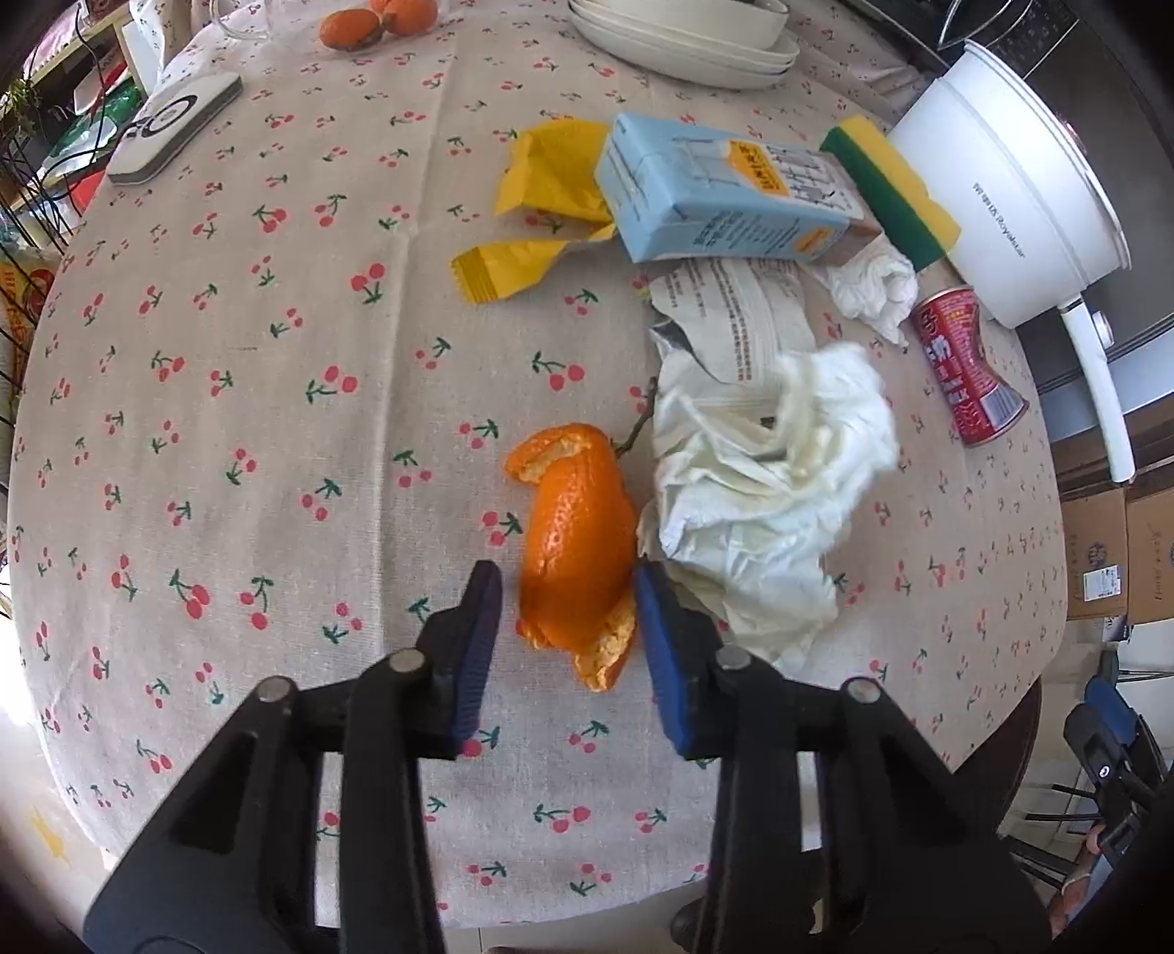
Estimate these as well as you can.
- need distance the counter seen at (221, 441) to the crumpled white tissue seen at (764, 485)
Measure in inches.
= 6.6
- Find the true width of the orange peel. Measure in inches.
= 1.2
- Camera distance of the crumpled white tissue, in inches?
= 4.3
